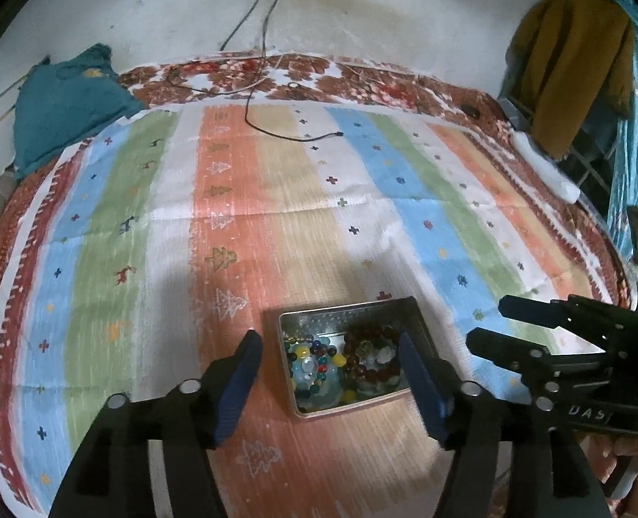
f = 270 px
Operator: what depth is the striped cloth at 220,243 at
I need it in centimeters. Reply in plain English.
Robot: The z-distance from the camera to the striped cloth at 220,243 is 33.2 cm.
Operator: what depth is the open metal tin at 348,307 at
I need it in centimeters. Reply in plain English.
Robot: The z-distance from the camera to the open metal tin at 348,307 is 24.6 cm.
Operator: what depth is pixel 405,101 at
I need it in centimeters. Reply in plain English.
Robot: The z-distance from the camera to pixel 405,101 is 80.4 cm.
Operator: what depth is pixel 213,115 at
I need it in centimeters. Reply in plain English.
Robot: The z-distance from the camera to pixel 213,115 is 53.2 cm.
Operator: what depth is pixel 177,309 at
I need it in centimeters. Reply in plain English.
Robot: The z-distance from the camera to pixel 177,309 is 26.5 cm.
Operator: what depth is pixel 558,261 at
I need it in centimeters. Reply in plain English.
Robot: The z-distance from the camera to pixel 558,261 is 47.3 cm.
